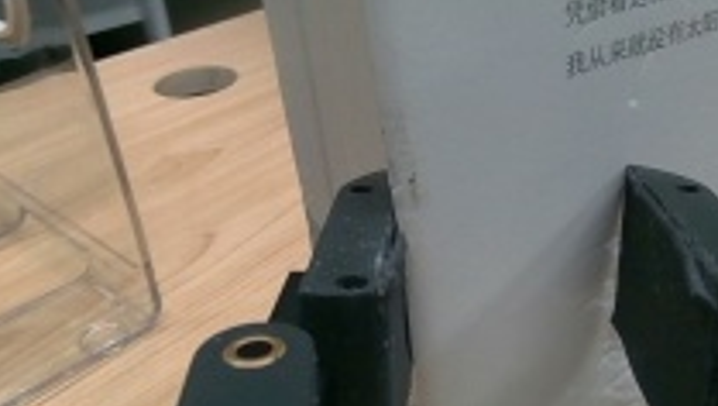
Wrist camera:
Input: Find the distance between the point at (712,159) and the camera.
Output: about 0.097 m
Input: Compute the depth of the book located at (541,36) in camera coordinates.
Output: about 0.079 m
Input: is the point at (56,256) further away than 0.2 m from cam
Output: yep
